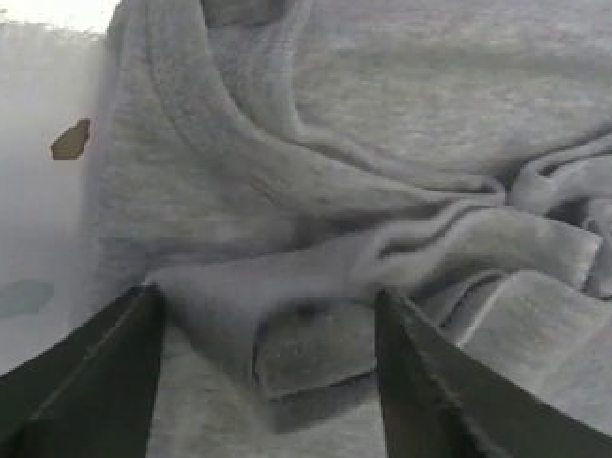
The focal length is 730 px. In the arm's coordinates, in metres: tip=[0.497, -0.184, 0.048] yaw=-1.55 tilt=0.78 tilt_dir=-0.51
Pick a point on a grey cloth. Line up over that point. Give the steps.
Grey cloth: pixel (442, 15)
Spot straight below the gripper: (253, 293)
Offset right in the image ≈ 0.062 m
Offset up in the image ≈ 0.059 m
Image right, in the arm's axes = (cos(yaw), sin(yaw)) = (cos(-1.55), sin(-1.55)) = (0.021, -1.000)
Image up, in the arm's axes = (-sin(yaw), cos(yaw)) = (1.000, 0.021)
Move = offset right * image right + offset up * image up = 0.062 * (0.021, -1.000) + 0.059 * (1.000, 0.021) = (0.060, -0.061) m
New position = tip + move = (0.497, -0.184) + (0.060, -0.061) = (0.557, -0.245) m
Distance to move = sqrt(0.060^2 + (-0.061)^2) = 0.086 m
Lined up before the move (within 0.02 m)? 0.086 >= 0.02, so no
